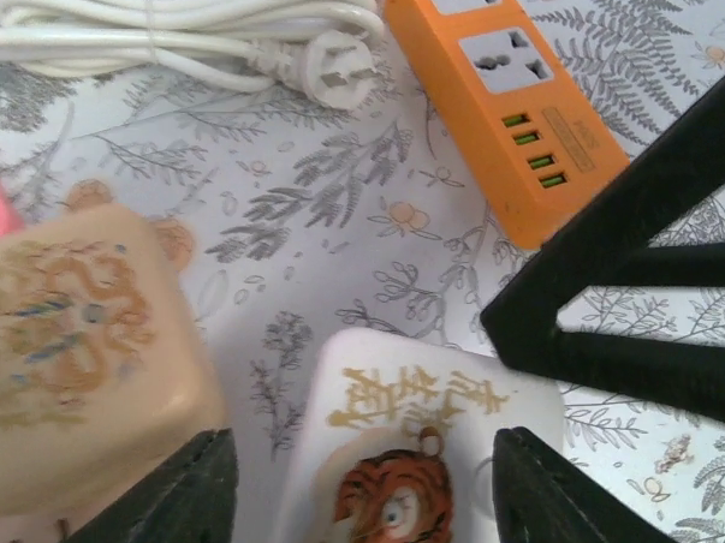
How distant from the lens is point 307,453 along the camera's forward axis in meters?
0.10

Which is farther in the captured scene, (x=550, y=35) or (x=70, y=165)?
(x=550, y=35)

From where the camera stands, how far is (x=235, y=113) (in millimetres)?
244

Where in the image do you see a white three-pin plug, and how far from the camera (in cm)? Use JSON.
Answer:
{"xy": [345, 79], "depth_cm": 23.2}

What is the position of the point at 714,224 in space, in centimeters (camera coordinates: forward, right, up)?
(24.4, 16.4, 2.2)

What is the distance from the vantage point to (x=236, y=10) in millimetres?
216

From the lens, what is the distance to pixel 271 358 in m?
0.20

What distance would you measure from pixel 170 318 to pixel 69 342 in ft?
0.07

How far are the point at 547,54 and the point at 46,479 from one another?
0.24 meters

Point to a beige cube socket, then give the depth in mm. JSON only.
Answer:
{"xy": [39, 356], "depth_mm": 106}

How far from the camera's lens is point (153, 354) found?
0.357ft

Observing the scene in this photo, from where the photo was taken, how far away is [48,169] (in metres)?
0.22

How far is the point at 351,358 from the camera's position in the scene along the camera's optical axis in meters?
0.11

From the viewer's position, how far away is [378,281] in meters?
0.22

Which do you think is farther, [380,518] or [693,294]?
[693,294]

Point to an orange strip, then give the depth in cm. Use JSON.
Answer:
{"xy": [504, 90], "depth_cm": 22.3}

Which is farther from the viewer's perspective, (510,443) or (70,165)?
(70,165)

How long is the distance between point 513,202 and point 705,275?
0.312 feet

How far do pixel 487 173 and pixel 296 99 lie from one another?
0.323ft

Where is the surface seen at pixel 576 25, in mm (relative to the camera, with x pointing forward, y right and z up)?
(290, 119, 137)
